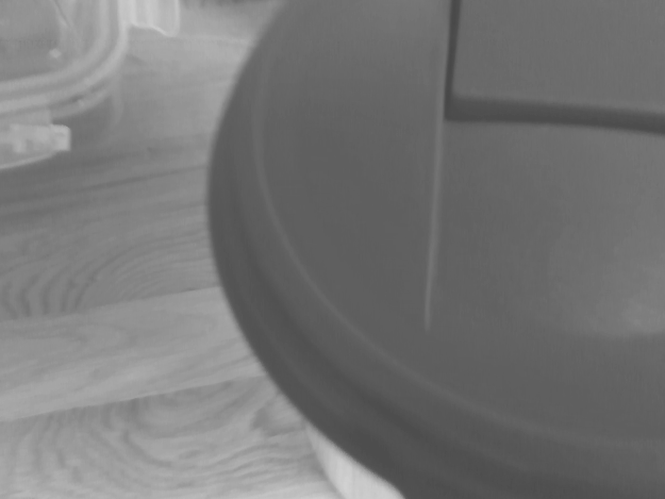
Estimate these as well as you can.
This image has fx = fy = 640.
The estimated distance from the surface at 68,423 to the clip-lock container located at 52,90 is sixteen centimetres.
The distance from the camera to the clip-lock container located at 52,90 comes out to thirty-one centimetres.
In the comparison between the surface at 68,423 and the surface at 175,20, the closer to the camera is the surface at 68,423.
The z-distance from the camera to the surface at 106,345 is thirty-two centimetres.
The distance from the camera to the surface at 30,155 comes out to thirty-two centimetres.
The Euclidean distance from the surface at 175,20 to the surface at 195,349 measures eighteen centimetres.
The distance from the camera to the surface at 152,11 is thirty-five centimetres.
